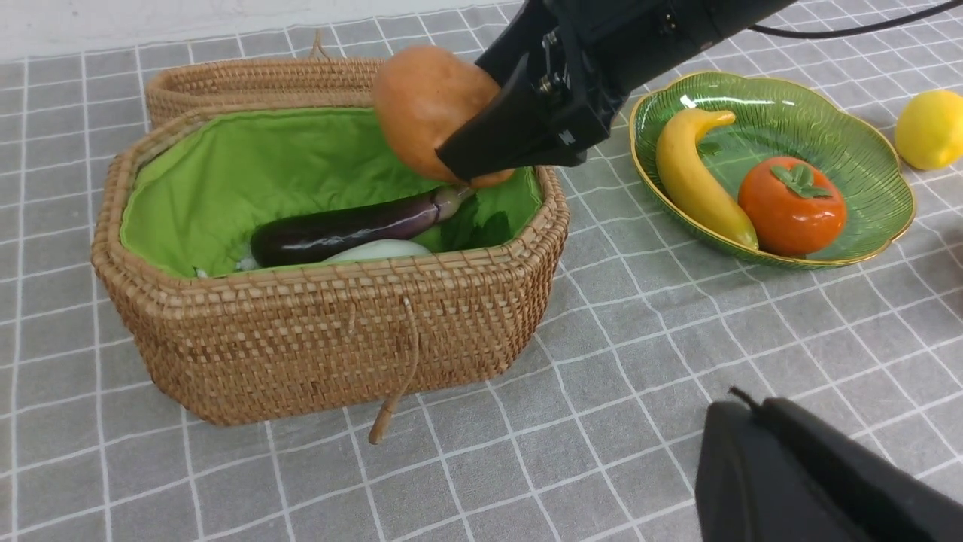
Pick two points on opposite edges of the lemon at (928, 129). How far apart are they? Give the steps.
Physical size ~ 7.9 cm
Endpoints: (928, 91), (928, 170)
Apparent size = 170 - 91 = 79 px
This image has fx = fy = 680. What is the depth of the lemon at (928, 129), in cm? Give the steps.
Distance from the camera = focal length * physical size / apparent size = 680 * 7.9 / 79 = 68.0 cm
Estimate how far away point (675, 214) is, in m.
0.58
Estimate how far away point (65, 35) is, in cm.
67.7
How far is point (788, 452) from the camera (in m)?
0.10
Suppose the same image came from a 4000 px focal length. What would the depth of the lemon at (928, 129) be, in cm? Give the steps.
Distance from the camera = focal length * physical size / apparent size = 4000 * 7.9 / 79 = 400.0 cm
